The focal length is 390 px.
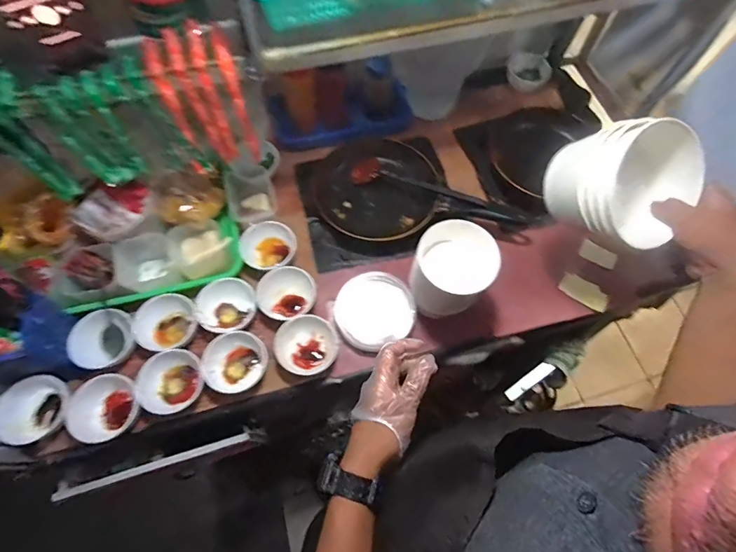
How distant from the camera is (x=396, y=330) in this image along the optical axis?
653 mm

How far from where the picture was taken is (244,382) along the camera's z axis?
1.996 ft

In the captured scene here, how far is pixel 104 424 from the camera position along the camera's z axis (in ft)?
1.938

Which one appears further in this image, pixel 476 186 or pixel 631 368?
pixel 631 368

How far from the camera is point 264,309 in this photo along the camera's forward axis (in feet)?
2.095

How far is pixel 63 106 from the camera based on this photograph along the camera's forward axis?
43.2 centimetres

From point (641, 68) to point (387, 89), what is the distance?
49.6cm

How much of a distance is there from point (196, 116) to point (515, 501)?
1.730ft

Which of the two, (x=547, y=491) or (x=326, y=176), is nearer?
(x=547, y=491)

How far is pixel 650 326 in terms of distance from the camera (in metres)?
1.612

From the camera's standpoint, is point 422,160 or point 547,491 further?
point 422,160

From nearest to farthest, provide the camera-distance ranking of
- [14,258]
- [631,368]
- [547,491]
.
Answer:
1. [547,491]
2. [14,258]
3. [631,368]

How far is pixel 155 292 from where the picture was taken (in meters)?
0.646

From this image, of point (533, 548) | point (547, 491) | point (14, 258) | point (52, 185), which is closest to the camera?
point (533, 548)

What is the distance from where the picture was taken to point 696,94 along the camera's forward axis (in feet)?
2.405

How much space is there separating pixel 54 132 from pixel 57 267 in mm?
256

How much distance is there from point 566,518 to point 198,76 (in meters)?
0.527

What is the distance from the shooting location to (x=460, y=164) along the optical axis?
0.812m

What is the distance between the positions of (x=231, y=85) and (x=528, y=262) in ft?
1.881

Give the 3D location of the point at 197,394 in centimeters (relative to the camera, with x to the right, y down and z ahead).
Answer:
(-26.7, 18.5, 61.6)

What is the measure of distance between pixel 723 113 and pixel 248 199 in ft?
2.993

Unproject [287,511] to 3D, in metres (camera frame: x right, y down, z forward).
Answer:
(-0.305, 0.887, 1.486)

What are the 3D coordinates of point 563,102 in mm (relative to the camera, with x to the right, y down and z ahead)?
(456, -403, 916)
